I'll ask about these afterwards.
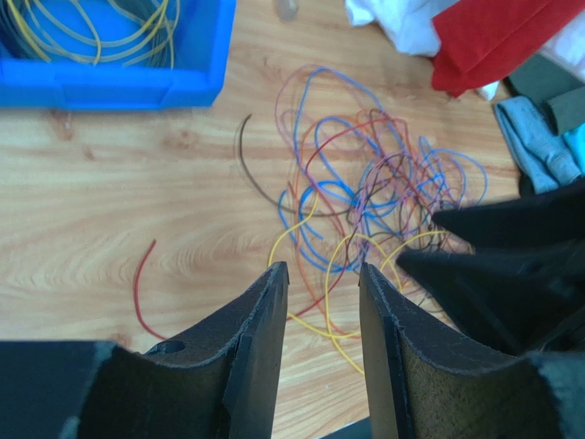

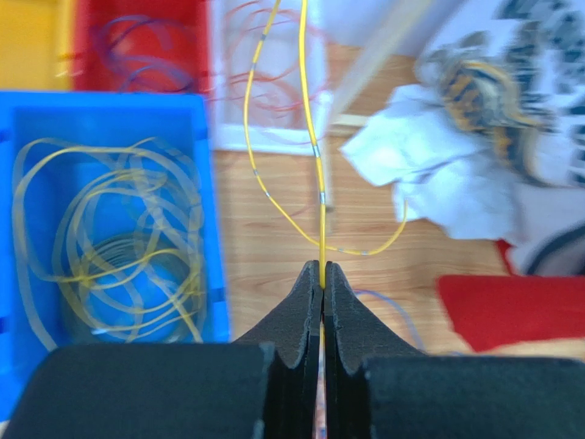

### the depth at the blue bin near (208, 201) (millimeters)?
328

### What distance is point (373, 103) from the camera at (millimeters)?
532

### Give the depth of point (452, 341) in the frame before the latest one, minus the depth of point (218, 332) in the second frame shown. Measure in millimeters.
-230

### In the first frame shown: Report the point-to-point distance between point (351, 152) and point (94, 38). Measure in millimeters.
265

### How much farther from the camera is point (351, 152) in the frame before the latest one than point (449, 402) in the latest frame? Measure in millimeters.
420

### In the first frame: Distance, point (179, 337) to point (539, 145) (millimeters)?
696

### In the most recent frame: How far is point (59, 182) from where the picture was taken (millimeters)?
388

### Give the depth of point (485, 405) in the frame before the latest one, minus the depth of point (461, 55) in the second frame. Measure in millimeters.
-352

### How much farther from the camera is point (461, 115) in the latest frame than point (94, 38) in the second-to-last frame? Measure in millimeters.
80

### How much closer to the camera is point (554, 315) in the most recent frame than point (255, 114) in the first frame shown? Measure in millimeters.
143

